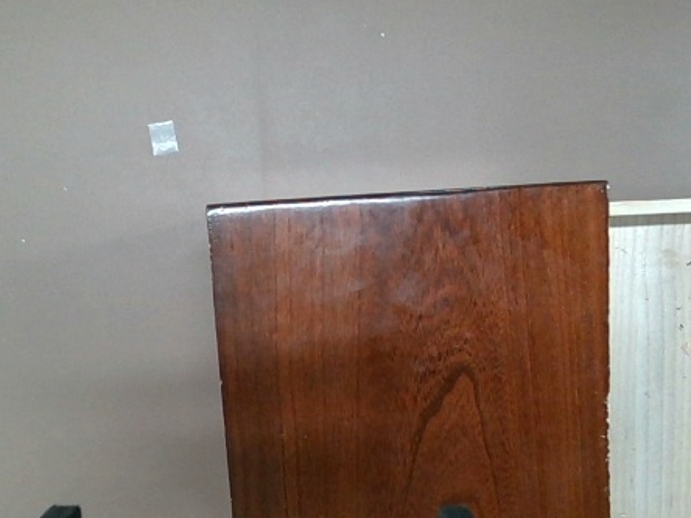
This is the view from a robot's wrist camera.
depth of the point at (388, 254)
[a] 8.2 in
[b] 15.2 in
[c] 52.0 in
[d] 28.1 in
[b]
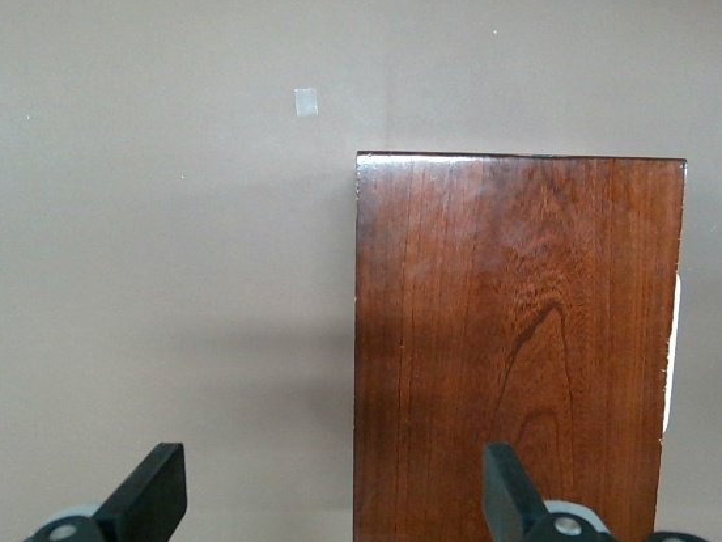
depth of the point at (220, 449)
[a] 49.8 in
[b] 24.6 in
[b]
